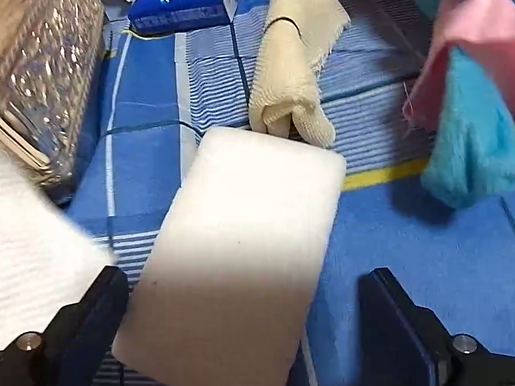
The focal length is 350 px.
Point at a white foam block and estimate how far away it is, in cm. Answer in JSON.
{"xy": [242, 265], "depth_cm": 10.5}
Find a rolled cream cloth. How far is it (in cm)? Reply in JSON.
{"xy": [296, 61], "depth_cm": 12.8}
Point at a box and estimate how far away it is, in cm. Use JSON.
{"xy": [9, 61], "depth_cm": 12.0}
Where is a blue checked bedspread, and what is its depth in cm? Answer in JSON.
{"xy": [503, 271], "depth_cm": 10.2}
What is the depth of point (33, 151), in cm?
13.7
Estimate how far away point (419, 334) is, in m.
0.072
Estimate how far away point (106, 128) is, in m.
0.168
